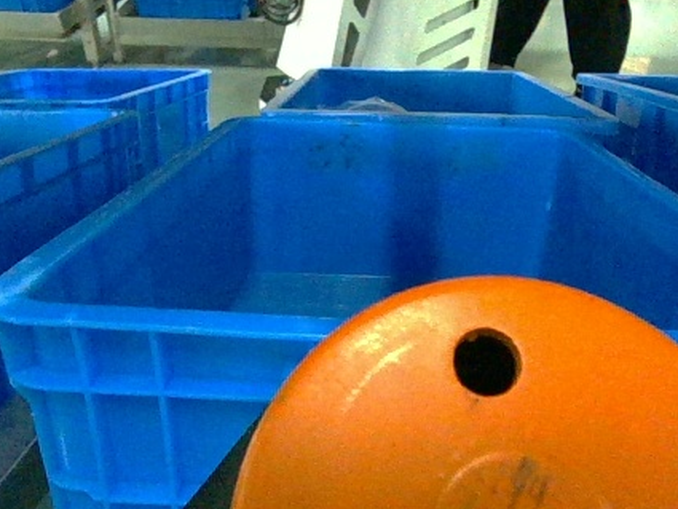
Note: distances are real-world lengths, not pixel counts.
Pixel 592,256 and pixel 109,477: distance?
approx 38.3 cm
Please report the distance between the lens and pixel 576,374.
Close to 6.8 cm.
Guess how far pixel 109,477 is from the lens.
It's about 24.0 cm away.
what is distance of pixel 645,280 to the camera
Pixel 645,280 sits about 38.8 cm away.
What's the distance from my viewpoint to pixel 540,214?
It's about 60.4 cm away.
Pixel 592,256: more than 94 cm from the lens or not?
no
